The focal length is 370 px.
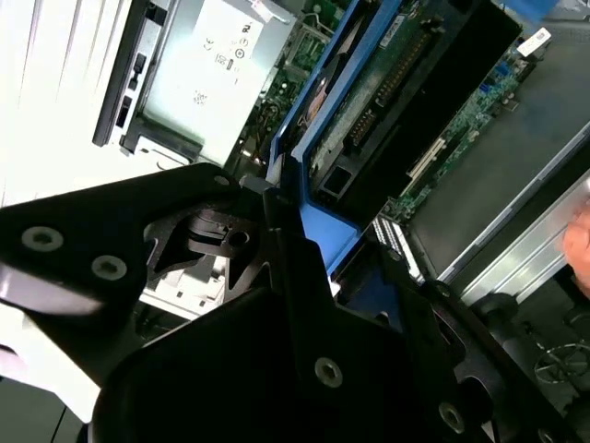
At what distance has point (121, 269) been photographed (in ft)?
0.227

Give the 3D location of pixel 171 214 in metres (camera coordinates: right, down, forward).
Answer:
(-0.030, -0.001, 0.090)

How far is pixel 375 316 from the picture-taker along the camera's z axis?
0.353ft

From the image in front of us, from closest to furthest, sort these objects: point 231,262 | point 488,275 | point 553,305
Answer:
point 231,262 → point 488,275 → point 553,305

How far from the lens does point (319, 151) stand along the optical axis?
15.0cm

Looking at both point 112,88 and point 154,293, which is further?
point 154,293

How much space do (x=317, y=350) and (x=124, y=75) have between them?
0.873ft

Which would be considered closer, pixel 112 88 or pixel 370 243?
pixel 370 243

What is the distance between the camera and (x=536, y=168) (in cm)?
30.7

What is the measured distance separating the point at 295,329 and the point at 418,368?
0.029m

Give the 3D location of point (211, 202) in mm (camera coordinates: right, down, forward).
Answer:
(-23, -5, 101)

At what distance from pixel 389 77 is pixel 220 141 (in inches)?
8.03

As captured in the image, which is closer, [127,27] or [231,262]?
[231,262]

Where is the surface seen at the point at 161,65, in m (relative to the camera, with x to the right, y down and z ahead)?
(-0.098, -0.115, 0.270)

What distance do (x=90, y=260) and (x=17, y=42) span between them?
0.281 meters

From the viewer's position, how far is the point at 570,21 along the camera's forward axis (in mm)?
313

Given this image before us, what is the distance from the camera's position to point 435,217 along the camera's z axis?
1.427 feet

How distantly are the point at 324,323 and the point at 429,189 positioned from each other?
43.6 centimetres

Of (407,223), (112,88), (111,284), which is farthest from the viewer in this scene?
(407,223)

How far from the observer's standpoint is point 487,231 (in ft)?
1.079

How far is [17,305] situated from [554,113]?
0.410 meters

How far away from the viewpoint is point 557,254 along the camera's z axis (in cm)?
54.5

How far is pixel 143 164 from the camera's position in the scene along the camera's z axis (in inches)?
11.69
